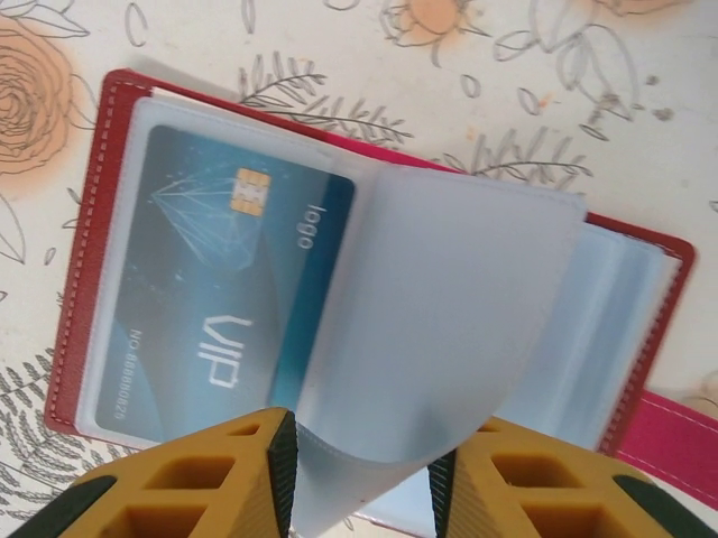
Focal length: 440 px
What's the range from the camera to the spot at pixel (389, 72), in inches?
4.5 inches
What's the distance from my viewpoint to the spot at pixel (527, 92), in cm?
11.4 centimeters
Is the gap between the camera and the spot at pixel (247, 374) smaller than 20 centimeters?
yep
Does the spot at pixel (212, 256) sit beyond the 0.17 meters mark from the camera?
nope
